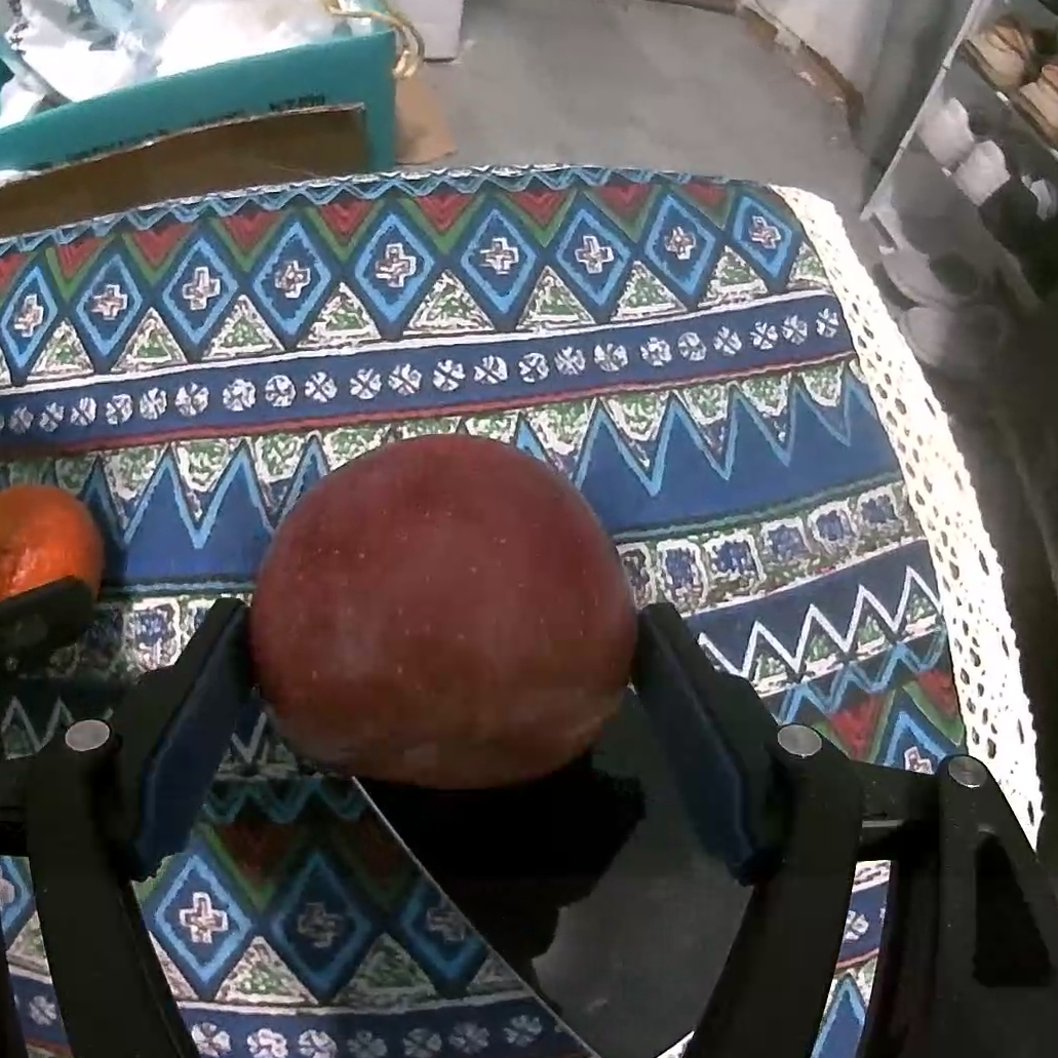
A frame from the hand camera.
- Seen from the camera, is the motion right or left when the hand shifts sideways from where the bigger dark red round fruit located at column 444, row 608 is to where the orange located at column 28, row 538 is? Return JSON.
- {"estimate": "left"}
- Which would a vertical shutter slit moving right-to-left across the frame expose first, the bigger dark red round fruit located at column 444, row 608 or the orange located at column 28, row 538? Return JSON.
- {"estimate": "the bigger dark red round fruit"}
